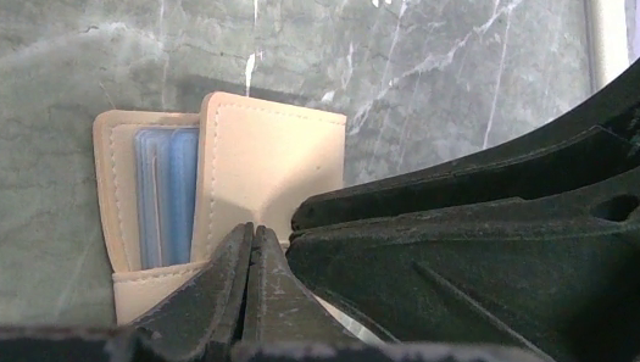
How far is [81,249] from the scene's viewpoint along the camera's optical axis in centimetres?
11.9

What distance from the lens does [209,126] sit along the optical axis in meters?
0.133

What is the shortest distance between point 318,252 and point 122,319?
0.052 m

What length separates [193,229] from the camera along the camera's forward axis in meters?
0.135

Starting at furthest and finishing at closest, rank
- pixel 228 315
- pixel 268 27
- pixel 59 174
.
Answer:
1. pixel 268 27
2. pixel 59 174
3. pixel 228 315

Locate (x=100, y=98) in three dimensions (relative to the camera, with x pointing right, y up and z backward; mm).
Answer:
(-52, 20, -121)

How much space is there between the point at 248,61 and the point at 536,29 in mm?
239

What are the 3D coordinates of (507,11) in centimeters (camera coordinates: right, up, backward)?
(10.3, 9.3, -29.7)

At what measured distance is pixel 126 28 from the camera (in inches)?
4.95

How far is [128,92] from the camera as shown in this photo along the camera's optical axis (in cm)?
12.7

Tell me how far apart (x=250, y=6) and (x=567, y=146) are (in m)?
0.096

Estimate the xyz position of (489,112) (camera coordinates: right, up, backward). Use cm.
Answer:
(8.7, 3.6, -28.1)

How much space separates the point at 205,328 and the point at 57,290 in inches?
2.24

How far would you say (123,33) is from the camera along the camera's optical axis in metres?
0.125

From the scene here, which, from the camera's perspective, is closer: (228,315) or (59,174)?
(228,315)

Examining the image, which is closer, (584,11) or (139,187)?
(139,187)

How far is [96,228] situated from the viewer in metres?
0.121

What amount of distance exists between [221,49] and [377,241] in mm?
69

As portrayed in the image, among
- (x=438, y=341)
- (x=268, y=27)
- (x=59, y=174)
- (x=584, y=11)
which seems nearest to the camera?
(x=59, y=174)

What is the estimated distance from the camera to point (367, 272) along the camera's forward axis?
135 mm

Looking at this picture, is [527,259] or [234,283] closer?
[234,283]

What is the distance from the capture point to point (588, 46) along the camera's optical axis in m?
0.406

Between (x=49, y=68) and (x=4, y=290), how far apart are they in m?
0.049
